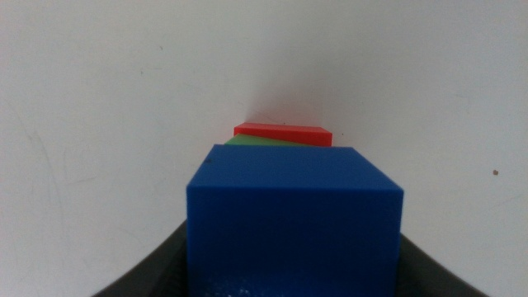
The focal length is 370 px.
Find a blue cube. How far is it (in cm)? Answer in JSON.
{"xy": [294, 216], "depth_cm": 8.6}
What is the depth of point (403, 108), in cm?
22.7
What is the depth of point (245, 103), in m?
0.23
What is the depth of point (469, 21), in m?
0.22
